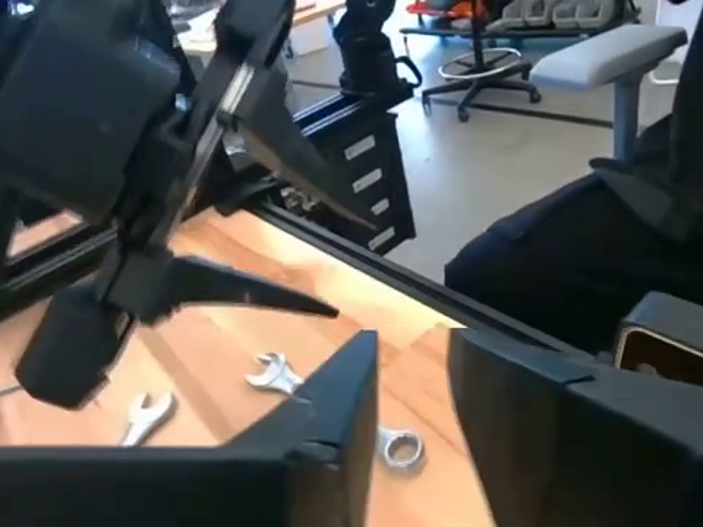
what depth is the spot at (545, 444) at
about 6.3 centimetres
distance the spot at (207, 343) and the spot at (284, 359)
about 6.3 centimetres
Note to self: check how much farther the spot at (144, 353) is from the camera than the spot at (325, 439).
about 27.0 centimetres
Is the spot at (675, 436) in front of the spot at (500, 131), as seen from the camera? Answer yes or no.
yes
